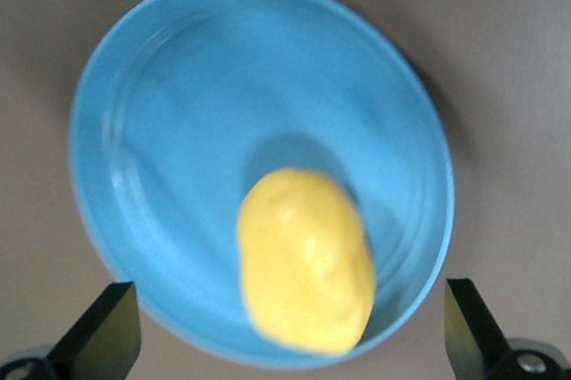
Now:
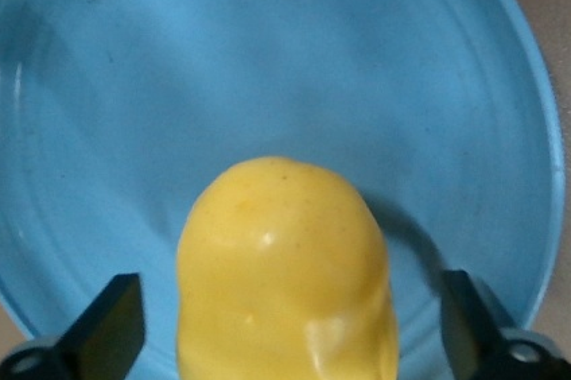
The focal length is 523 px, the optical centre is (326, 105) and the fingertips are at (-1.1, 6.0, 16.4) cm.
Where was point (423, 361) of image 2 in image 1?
[396, 285]
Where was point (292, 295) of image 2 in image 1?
[303, 244]
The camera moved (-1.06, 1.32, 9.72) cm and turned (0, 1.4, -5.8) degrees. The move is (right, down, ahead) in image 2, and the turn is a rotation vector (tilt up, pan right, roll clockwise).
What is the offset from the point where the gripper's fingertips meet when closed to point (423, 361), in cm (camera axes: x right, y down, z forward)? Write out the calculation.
Match in image 1: (396, 285)
Lens distortion: small
Without the rotation = (396, 285) rotated by (0, -1.4, 5.8) degrees = (365, 290)
Parallax in y = 290 - 361 = -71 px
Pixels from centre = 290 - 105 = 185 px
Depth = (focal length * move down - pixels from centre * move ahead) / parallax = (523 * 1.32 - 185 * 9.72) / (-71) = (690.36 - 1798.2) / (-71) = -1107.84 / (-71) = 15.6 cm
Right of the camera = (x - centre x) * depth / focal length = (423 - 326) * 15.6 / 523 = 2.9 cm
Down from the camera = (y - centre y) * depth / focal length = (361 - 105) * 15.6 / 523 = 7.6 cm
From the fingertips = (right, down, depth) - fingertips = (2.9, 7.6, 15.6) - (-1.1, 6.0, 16.4) = (4.0, 1.6, -0.8) cm
Would closing now pinch that exact spot? maybe
